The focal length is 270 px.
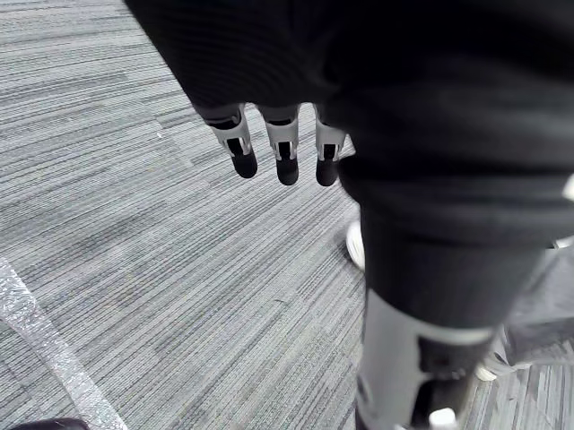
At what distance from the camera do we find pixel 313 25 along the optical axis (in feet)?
0.18

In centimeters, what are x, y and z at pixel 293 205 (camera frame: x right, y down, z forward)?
(-0.2, -5.1, 76.9)

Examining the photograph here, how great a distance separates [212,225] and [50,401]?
0.39 m

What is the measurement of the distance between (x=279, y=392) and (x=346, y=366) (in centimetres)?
17.2

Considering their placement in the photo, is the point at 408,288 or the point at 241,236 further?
the point at 241,236

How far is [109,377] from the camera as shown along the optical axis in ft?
1.48

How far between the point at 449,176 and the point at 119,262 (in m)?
0.59

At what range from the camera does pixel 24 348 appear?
1.375 feet

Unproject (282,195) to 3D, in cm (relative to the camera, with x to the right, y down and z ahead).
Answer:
(-3.3, -7.9, 76.8)

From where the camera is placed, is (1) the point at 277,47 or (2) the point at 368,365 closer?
(1) the point at 277,47

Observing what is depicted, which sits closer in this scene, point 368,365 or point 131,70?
point 368,365

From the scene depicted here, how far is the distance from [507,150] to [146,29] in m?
0.09

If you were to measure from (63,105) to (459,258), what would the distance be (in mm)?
795

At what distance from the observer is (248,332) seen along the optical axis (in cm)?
57.4

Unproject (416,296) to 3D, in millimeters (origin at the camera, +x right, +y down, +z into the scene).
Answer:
(31, 19, 70)

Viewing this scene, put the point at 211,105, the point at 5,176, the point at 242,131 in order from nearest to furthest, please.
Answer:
the point at 211,105, the point at 242,131, the point at 5,176

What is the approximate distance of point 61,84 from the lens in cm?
60.4

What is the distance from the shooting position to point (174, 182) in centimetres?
62.7

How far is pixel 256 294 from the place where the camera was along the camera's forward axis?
614 millimetres

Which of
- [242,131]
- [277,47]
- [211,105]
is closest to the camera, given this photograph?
[277,47]

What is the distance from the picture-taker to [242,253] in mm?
636

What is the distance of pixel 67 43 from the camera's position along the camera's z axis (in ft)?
2.17

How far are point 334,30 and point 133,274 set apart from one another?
0.58 meters
